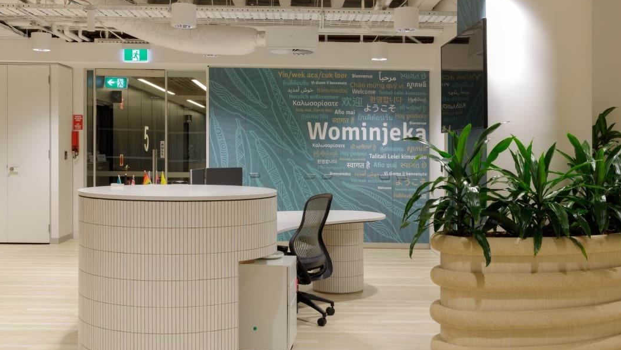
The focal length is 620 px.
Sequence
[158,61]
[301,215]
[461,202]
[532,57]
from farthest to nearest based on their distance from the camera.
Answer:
[158,61] > [301,215] > [532,57] > [461,202]

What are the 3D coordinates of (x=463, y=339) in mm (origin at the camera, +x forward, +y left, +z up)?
(3311, -813, -874)

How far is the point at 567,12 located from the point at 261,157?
17.9 feet

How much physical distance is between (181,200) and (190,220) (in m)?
0.12

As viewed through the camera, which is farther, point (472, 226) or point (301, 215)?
point (301, 215)

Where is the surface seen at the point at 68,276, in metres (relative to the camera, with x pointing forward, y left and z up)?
(6.72, 2.62, -1.10)

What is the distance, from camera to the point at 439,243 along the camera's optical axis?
3355 mm

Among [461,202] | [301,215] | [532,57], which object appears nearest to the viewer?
[461,202]

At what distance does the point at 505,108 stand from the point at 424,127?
194 inches

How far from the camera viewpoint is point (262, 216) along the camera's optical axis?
3642mm

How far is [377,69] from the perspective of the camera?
9.04 m

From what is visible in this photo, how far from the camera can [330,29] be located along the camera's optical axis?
747 centimetres

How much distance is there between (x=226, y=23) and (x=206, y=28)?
18.2 inches

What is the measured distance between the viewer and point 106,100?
955 centimetres

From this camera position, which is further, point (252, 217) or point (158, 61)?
point (158, 61)

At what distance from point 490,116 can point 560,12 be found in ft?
2.76

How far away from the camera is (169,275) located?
3.33 meters

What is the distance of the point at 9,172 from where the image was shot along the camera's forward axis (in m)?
8.88

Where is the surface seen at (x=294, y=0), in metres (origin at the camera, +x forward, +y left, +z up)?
(8.26, 0.22, 2.32)

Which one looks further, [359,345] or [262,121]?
[262,121]

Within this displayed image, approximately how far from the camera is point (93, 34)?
31.3ft

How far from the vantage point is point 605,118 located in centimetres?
661

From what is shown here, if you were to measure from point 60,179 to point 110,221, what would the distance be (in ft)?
20.1
